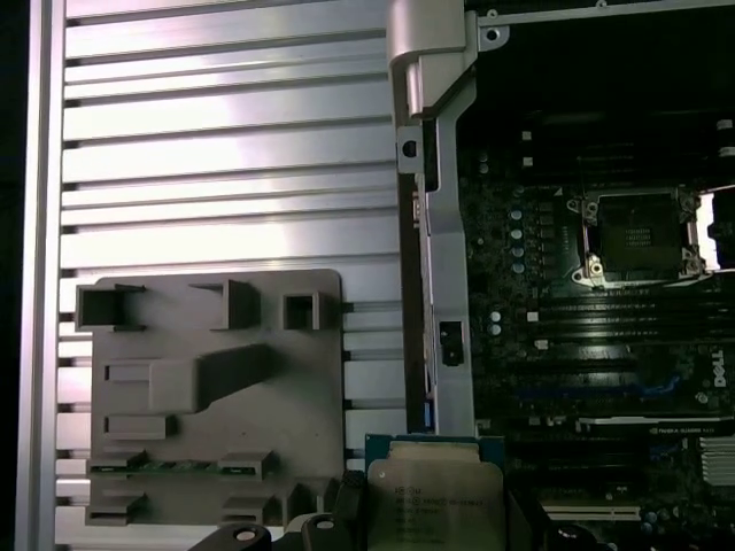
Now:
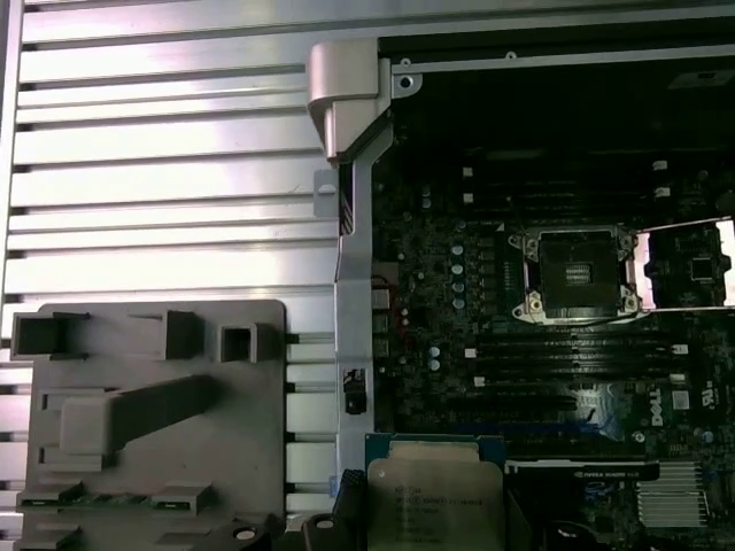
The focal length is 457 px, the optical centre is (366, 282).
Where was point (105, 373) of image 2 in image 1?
[163, 344]
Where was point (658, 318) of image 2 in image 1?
[720, 280]
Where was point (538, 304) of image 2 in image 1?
[598, 268]
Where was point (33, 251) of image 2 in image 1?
[86, 227]
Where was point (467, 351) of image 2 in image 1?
[530, 315]
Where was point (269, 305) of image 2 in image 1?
[326, 274]
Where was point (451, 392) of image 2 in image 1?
[512, 356]
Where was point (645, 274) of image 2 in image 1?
[709, 236]
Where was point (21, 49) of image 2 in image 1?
[65, 25]
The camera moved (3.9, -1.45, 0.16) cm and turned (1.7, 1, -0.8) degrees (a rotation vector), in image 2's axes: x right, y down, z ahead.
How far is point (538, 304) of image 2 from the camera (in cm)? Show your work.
Same point in image 1: (598, 268)
Lens distortion: small
Without the rotation = (598, 268) rotated by (-1.7, -1, 0.8) degrees = (588, 285)
Shift in x = 588 - 538 = 50 px
Pixels from centre = 588 - 366 = 222 px
Depth = (focal length * move right - pixels from centre * move ahead) / shift = (457 * 3.9 - 222 * 0.16) / 50 = (1782.3 - 35.52) / 50 = 1746.78 / 50 = 34.9 cm
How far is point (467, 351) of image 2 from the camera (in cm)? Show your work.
Same point in image 1: (530, 315)
Lens distortion: small
Without the rotation = (530, 315) rotated by (-1.7, -1, 0.8) degrees = (521, 331)
Shift in x = 521 - 467 = 54 px
Pixels from centre = 521 - 366 = 155 px
Depth = (focal length * move right - pixels from centre * move ahead) / shift = (457 * 3.9 - 155 * 0.16) / 54 = (1782.3 - 24.8) / 54 = 1757.5 / 54 = 32.5 cm
